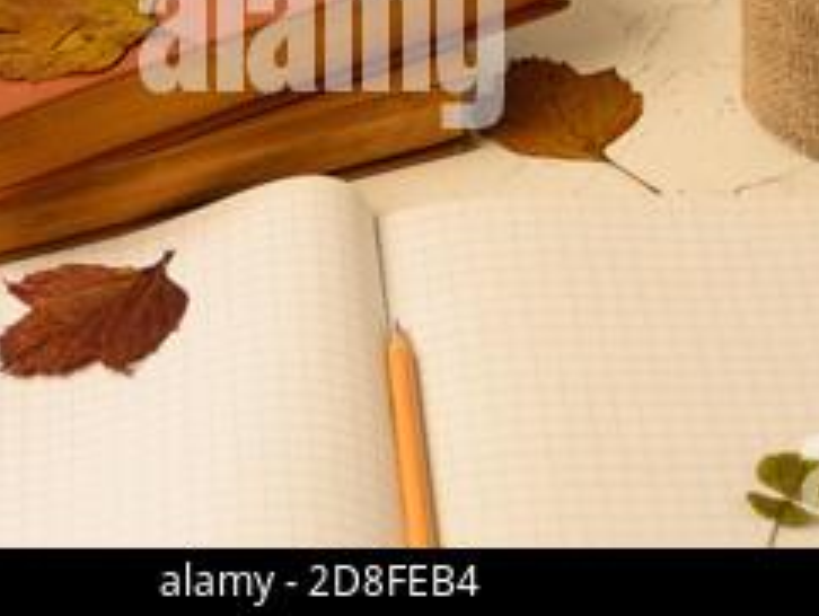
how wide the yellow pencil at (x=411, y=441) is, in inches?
~0.3 inches
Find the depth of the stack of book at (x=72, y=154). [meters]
~1.589 meters
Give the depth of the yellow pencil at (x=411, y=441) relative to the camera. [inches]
~59.1 inches
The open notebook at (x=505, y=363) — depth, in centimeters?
~152.6 centimeters
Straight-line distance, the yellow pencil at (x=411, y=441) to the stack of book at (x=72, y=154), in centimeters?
~16.1 centimeters
